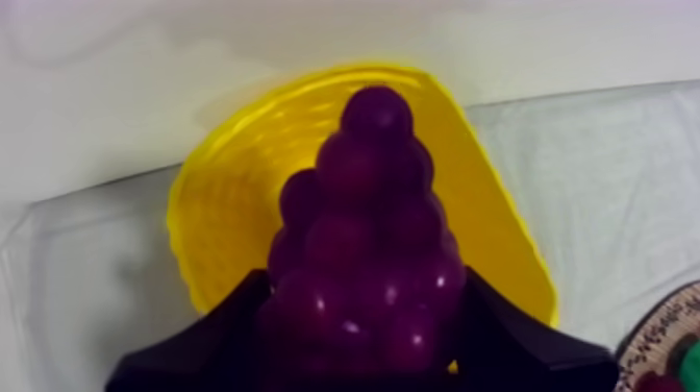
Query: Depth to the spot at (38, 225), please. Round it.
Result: ~34 cm
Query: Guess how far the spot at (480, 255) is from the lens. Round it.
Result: ~26 cm
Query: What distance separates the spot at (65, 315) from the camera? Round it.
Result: ~32 cm
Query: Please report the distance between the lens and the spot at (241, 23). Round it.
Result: ~22 cm
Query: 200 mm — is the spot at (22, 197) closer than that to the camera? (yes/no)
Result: no
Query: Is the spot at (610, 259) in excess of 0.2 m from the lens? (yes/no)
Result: yes
